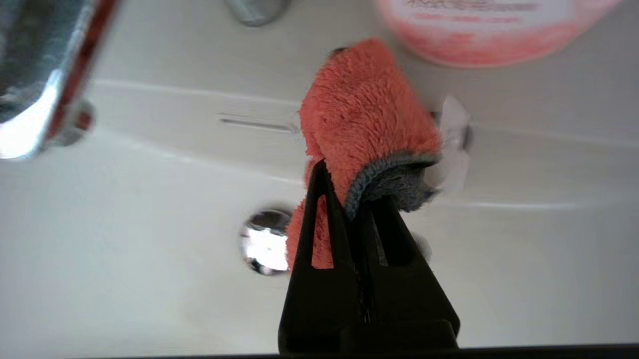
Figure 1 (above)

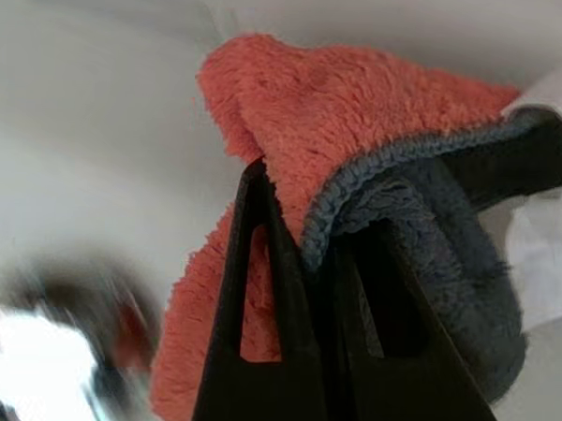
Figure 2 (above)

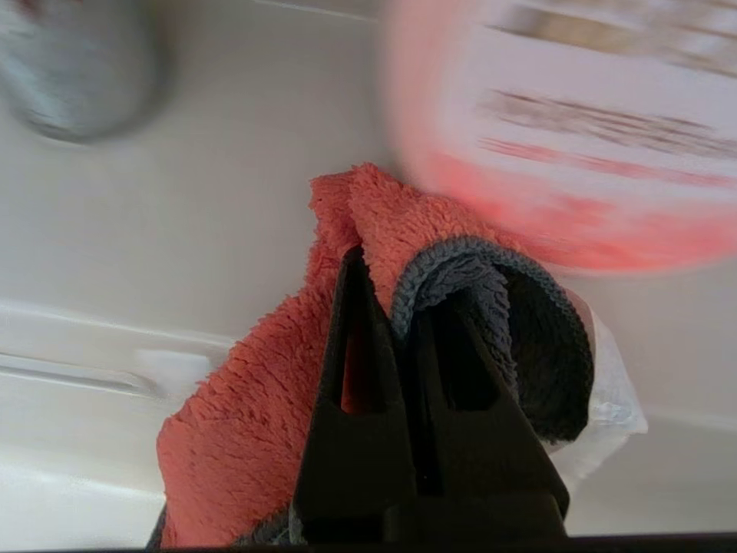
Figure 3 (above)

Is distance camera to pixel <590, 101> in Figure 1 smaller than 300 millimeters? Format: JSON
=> {"answer": true}
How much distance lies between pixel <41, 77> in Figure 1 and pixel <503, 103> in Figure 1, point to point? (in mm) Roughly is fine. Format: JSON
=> {"answer_mm": 222}
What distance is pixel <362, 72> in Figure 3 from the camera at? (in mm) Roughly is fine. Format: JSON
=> {"answer_mm": 153}
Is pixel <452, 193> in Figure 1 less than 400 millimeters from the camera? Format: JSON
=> {"answer": true}
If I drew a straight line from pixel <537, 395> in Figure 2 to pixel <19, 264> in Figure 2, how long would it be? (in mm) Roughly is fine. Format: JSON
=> {"answer_mm": 216}
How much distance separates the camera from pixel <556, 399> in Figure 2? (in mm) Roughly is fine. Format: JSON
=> {"answer_mm": 240}
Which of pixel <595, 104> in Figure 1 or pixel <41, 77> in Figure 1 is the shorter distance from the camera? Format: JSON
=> {"answer": "pixel <41, 77> in Figure 1"}
